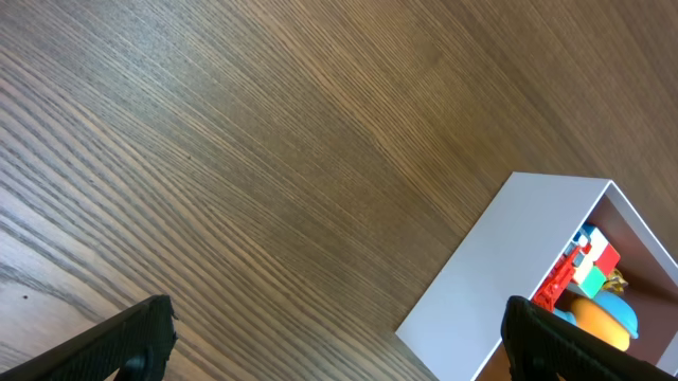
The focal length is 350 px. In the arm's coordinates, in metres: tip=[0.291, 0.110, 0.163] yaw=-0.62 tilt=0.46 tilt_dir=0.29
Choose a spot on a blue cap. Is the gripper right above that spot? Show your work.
Blue cap: pixel (606, 300)
Where the gripper would land: (270, 212)
Error right in the picture ~ 0.295 m
Error up in the picture ~ -0.083 m
Picture right, in the arm's axes = (cos(yaw), sin(yaw)) = (cos(-0.62), sin(-0.62)) = (0.814, -0.581)
Picture up, in the arm's axes = (-sin(yaw), cos(yaw)) = (0.581, 0.814)
Move = error right * picture right + error up * picture up = 0.295 * (0.814, -0.581) + (-0.083) * (0.581, 0.814) = (0.192, -0.239) m
Target = tip + move = (0.291, 0.110) + (0.192, -0.239) = (0.483, -0.129) m
Length of the move = sqrt(0.192**2 + (-0.239)**2) = 0.307 m
Lined up (within 0.02 m)? 0.307 >= 0.02, so no
